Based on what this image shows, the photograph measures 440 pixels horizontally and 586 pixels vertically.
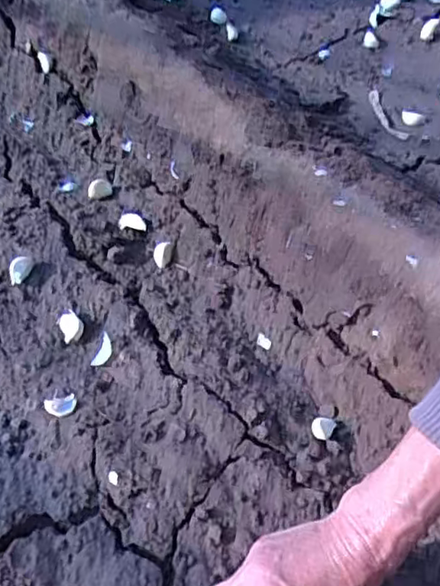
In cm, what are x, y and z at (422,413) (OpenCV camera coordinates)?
(13.5, 8.0, 39.9)

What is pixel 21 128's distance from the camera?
0.943 meters

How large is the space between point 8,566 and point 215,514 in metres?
0.180

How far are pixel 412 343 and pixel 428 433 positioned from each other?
0.624ft

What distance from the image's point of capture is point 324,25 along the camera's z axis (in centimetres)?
107.5

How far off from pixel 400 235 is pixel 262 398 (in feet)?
0.740

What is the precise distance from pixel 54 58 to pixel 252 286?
1.828 ft

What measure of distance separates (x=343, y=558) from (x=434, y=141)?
0.636m

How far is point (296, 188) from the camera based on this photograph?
0.696 meters

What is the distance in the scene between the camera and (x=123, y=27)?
3.046 ft

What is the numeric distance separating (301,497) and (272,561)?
0.433 ft

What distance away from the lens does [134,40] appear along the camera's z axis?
0.897m

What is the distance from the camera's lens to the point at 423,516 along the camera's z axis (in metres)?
0.382

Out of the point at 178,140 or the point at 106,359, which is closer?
the point at 106,359

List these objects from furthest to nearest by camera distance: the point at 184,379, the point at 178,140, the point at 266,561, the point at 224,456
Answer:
the point at 178,140
the point at 184,379
the point at 224,456
the point at 266,561

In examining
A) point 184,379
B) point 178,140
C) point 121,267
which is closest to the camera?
point 184,379

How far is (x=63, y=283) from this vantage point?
2.311 feet

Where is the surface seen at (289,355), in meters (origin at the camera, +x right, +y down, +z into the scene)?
(0.072, 0.067, 0.629)

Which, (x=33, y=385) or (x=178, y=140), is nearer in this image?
(x=33, y=385)

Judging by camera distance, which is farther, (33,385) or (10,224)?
(10,224)

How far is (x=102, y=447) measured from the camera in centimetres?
54.7

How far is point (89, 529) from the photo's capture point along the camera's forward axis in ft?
1.647

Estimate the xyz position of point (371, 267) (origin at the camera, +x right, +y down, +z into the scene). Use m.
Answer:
(0.155, -0.025, 0.622)
